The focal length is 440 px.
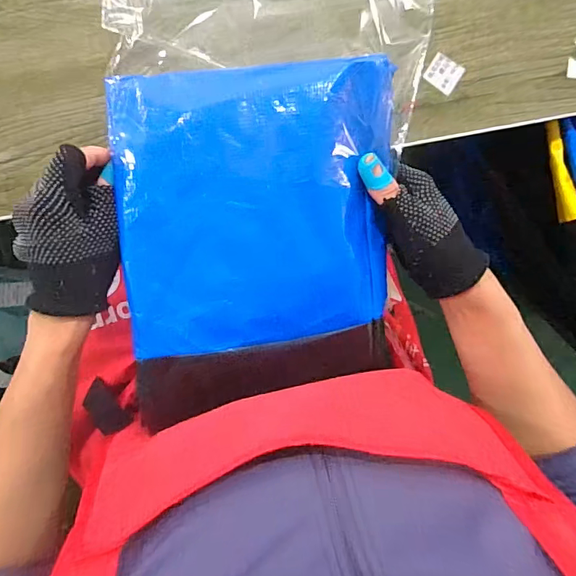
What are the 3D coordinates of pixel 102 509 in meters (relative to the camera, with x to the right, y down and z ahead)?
(-0.098, 0.114, 0.240)

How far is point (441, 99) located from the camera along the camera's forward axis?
1.267ft

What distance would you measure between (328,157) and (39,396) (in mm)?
263

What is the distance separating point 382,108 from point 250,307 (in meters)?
0.171

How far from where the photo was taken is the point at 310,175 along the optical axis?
30.5cm

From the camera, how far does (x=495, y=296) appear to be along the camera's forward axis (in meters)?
0.340

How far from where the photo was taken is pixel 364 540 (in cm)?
21.8

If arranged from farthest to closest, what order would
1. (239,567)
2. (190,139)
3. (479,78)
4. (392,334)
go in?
(392,334) > (479,78) > (190,139) > (239,567)

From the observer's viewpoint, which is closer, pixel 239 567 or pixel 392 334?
pixel 239 567

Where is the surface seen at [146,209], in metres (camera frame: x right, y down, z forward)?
(-0.101, -0.057, 0.300)

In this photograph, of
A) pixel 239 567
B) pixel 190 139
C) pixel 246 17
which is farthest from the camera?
pixel 246 17

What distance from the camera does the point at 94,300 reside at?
309mm

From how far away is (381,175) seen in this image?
12.54 inches

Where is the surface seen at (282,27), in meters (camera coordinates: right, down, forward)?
(-0.005, -0.221, 0.347)

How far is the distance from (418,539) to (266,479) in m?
0.072

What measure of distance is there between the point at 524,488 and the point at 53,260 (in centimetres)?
30.1

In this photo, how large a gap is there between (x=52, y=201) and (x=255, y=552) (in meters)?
0.233

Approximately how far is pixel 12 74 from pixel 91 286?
0.621 ft

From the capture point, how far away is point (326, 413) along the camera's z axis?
0.933ft

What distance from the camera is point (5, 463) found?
306 millimetres

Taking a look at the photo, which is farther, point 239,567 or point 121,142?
point 121,142

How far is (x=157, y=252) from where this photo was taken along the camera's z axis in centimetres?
30.0

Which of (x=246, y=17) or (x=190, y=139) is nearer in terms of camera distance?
(x=190, y=139)
